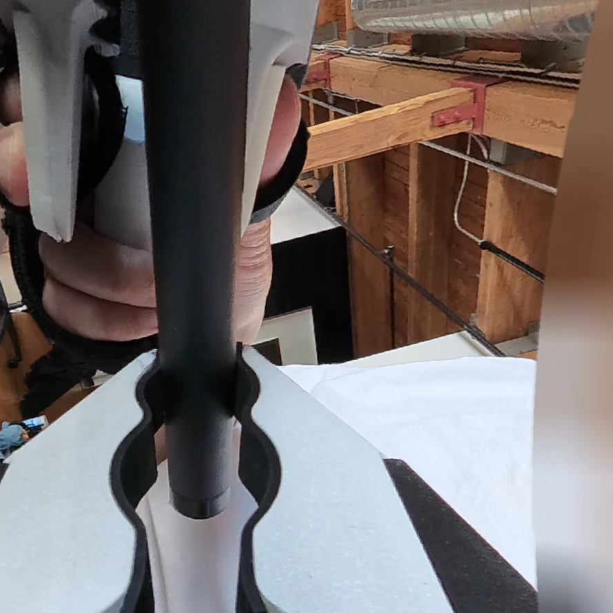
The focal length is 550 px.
Operator: how far is it the point at [388, 371] to the point at [24, 571]
In centimetres, please.
Robot: 29.9 cm.
Operator: Tell me whether the point at [24, 571] is closer to the camera than the point at [388, 371]. True or false?
Robot: True.
Operator: The point at [146, 378] and the point at [82, 40]: distance, in centimetres?
Robot: 6.8 cm.
Operator: Let me know whether the point at [276, 5] is farther from the camera than 5.5 cm. True or false?
Robot: True.
Operator: From the camera, how far is the point at [82, 40], in centimetres?
Robot: 11.4 cm.
